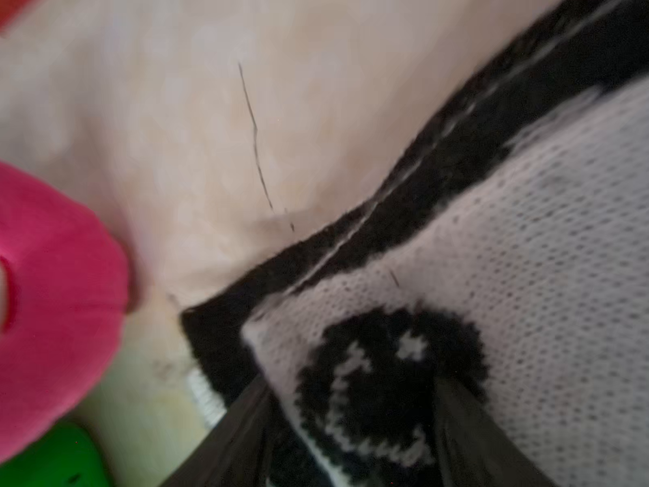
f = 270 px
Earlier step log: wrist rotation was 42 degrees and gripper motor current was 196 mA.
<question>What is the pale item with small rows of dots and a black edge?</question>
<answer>It is a piece of knitted fabric.</answer>
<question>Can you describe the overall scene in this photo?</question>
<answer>A close-up shows a black and white knitted cloth with a smiling face design, lying on a pale surface. Two dark gripper fingers reach in from the bottom, and part of a rounded pink object and a bit of something green are visible on the left.</answer>
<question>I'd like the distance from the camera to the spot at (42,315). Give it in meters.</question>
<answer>0.128 m</answer>
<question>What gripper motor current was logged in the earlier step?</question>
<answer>196 mA</answer>
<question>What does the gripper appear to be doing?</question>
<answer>Reaching for or handling cloth</answer>
